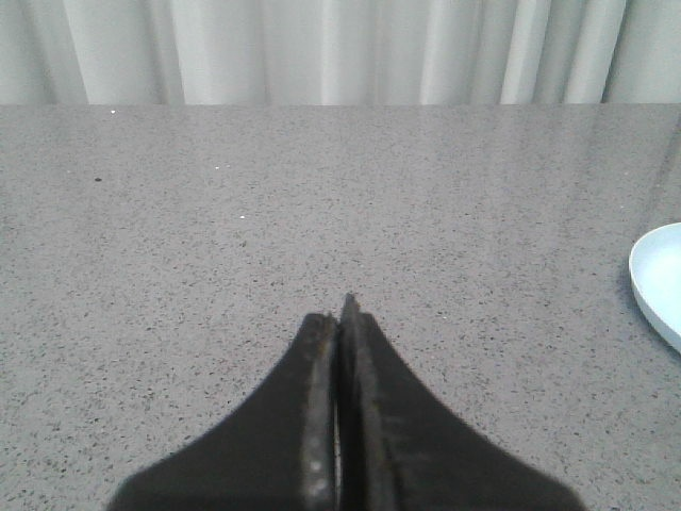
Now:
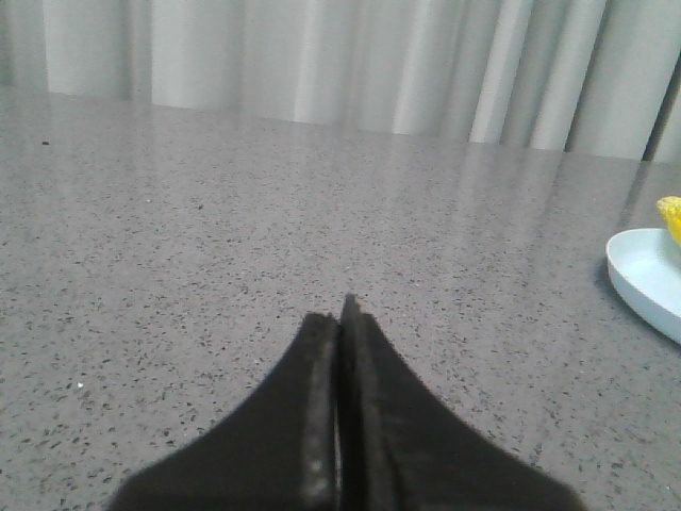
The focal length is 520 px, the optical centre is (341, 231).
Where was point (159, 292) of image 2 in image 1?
[219, 355]
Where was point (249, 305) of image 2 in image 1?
hidden
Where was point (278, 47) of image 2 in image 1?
[298, 33]
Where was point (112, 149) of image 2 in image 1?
[157, 177]
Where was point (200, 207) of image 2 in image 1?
[244, 243]
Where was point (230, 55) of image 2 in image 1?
[252, 47]
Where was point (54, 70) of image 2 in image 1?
[90, 84]
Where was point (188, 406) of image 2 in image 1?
hidden
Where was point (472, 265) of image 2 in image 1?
[497, 285]
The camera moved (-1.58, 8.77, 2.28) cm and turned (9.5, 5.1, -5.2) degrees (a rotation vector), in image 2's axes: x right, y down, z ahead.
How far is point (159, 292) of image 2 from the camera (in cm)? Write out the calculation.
Same point in image 1: (219, 355)
Lens distortion: small
Without the rotation = (219, 355) rotated by (-9.5, -5.1, 5.2) degrees = (145, 440)
Disparity in y = 440 - 292 = 148 px
Pixels from centre = 440 - 231 = 209 px
Depth = (focal length · move down - pixels from centre · move ahead) / disparity = (520 · 8.77 - 209 · 2.28) / 148 = (4560.4 - 476.52) / 148 = 4083.88 / 148 = 27.6 cm
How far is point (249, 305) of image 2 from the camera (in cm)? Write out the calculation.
Same point in image 1: hidden, so can't triangulate
Depth by eye ≈ 27.5 cm
